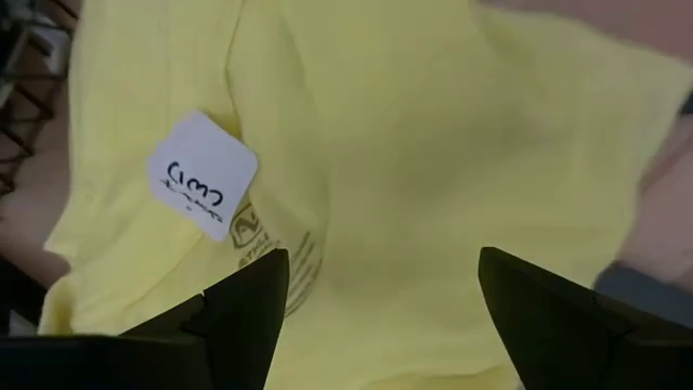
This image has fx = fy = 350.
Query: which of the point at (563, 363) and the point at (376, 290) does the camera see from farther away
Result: the point at (376, 290)
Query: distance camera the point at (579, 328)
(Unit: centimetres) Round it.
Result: 7 centimeters from the camera.
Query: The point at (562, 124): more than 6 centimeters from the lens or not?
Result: Yes.
